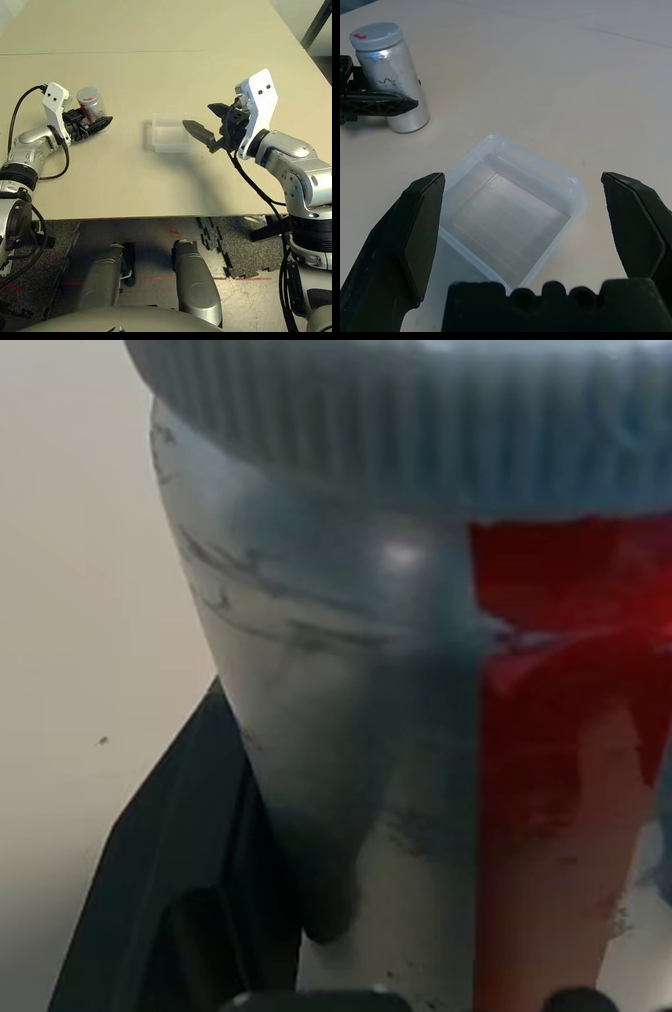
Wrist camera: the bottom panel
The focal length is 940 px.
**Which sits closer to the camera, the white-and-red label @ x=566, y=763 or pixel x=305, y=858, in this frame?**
The white-and-red label @ x=566, y=763.

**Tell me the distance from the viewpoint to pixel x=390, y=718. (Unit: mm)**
62mm.

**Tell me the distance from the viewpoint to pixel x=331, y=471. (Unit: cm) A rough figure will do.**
5cm.

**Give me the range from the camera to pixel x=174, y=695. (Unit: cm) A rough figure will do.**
18cm.

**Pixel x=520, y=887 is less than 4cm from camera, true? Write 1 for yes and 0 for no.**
0

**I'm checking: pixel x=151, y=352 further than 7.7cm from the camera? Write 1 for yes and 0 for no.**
0

